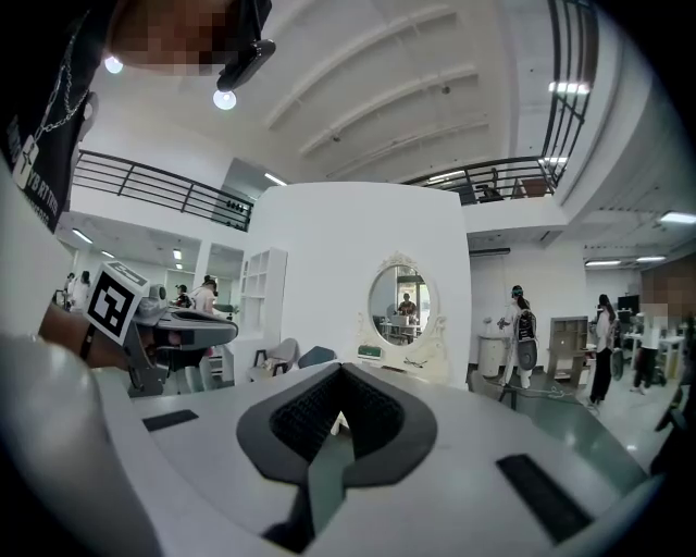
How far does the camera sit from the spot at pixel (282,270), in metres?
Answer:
Around 2.08 metres.
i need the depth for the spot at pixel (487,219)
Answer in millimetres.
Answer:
It's roughly 1891 millimetres from the lens.
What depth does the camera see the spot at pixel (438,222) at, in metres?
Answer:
Estimated at 1.04 metres.
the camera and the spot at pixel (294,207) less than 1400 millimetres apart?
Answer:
No.
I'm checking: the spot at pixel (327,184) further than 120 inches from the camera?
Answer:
No.
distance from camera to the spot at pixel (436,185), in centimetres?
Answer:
The camera is 277 centimetres from the spot at pixel (436,185).
